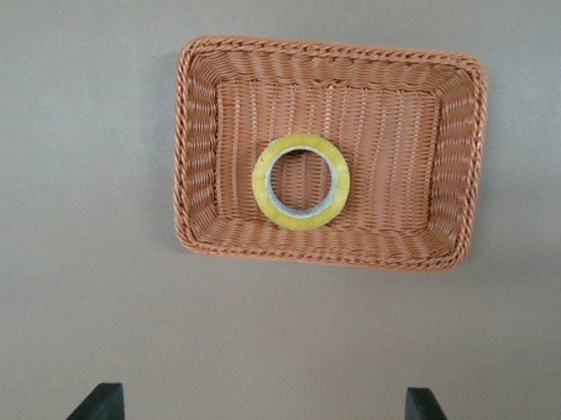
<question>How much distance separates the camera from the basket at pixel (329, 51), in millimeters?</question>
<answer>533mm</answer>
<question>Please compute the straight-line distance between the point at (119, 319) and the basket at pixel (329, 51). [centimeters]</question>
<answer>43.5cm</answer>
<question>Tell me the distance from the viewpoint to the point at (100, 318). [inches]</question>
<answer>25.4in</answer>
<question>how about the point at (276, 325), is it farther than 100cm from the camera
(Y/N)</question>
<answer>N</answer>
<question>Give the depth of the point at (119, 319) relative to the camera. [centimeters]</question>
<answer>64.4cm</answer>
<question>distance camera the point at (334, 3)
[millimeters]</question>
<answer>581mm</answer>
